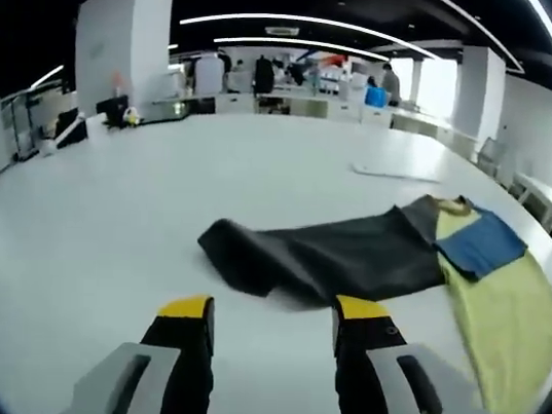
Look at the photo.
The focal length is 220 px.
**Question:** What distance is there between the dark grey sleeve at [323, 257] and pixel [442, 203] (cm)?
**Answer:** 30.4 cm

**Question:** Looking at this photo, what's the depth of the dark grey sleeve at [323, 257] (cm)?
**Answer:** 21.3 cm

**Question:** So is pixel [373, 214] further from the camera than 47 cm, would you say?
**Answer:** no

